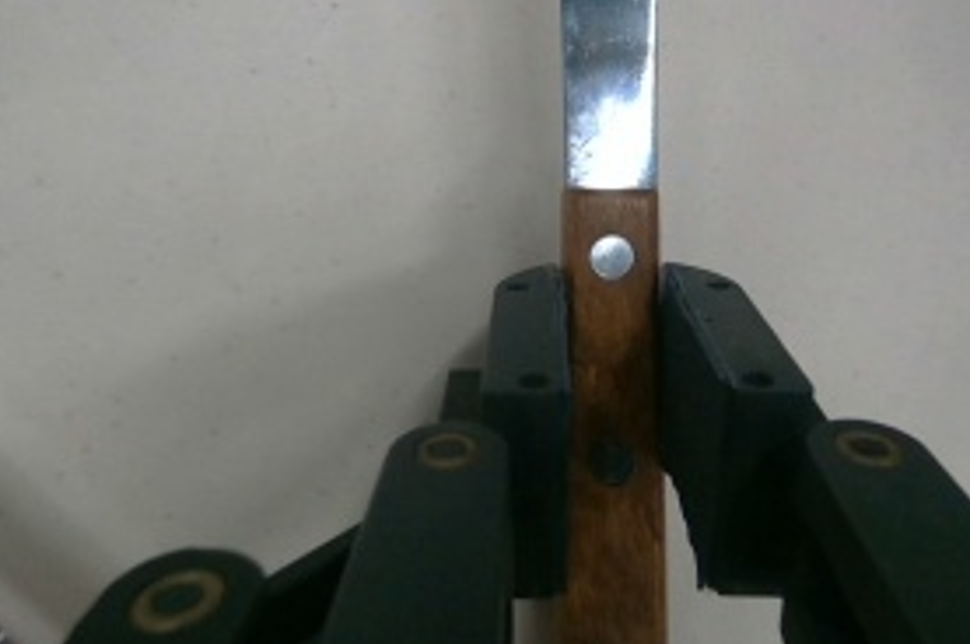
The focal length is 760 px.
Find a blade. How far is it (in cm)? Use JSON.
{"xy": [614, 61], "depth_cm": 9.1}
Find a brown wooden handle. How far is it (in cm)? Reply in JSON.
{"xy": [614, 610], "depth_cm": 8.9}
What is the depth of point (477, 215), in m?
0.119
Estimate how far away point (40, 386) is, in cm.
8.8
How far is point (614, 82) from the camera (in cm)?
9.1
